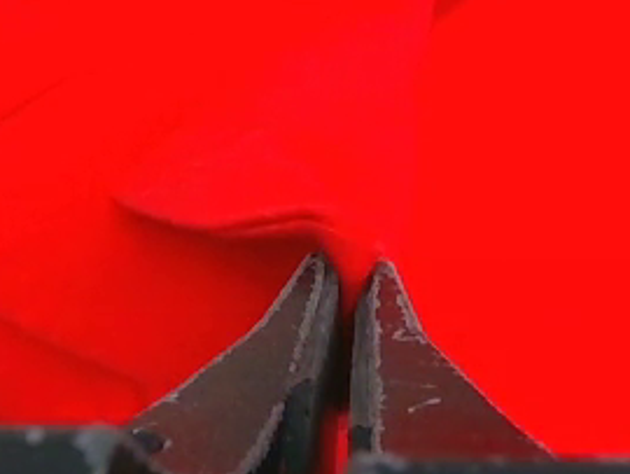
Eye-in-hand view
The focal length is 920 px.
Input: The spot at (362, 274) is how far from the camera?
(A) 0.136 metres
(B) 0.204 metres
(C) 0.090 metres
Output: (A) 0.136 metres
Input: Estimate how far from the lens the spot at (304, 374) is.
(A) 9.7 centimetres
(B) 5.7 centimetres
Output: (A) 9.7 centimetres
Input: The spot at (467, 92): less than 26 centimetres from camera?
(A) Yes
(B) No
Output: (B) No
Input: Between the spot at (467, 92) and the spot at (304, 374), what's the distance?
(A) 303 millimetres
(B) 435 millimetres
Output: (A) 303 millimetres
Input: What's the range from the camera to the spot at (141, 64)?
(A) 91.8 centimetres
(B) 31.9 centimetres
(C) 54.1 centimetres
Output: (B) 31.9 centimetres
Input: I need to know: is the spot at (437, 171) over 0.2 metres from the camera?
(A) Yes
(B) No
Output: (A) Yes
